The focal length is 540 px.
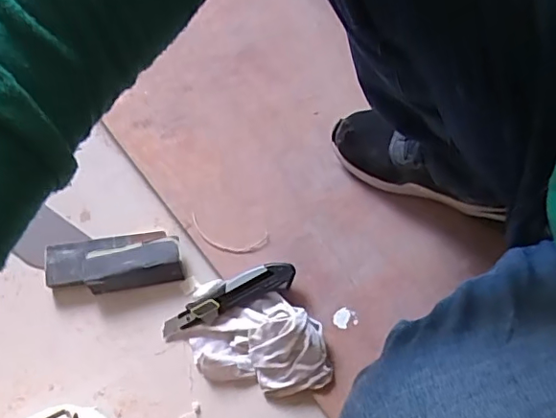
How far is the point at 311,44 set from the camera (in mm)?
787

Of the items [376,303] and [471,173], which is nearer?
[471,173]

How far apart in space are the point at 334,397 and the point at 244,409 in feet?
0.346

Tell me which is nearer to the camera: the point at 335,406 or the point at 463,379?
the point at 463,379

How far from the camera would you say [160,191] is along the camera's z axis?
0.720 metres

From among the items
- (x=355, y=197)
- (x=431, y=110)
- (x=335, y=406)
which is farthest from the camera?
(x=355, y=197)

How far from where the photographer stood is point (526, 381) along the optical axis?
243 mm

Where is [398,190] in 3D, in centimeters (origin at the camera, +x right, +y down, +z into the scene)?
(15.6, -2.4, 69.9)

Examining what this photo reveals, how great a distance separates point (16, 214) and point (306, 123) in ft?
1.944

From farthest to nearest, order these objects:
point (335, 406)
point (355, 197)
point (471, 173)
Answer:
point (355, 197), point (335, 406), point (471, 173)

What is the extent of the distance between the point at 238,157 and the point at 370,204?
19.0cm

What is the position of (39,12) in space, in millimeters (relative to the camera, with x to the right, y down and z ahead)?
(-85, -70, 193)

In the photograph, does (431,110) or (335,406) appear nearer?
(431,110)

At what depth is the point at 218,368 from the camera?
2.080ft

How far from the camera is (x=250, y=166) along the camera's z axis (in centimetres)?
73.3

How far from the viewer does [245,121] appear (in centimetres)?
76.2

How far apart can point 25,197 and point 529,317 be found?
244 mm

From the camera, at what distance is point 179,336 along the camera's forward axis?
661 mm

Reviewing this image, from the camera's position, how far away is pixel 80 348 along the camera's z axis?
0.665 metres

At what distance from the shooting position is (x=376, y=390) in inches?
10.05

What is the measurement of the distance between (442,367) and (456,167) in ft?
1.198

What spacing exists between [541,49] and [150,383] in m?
0.533

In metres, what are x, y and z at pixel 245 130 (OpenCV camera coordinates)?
(-0.045, -0.109, 0.756)
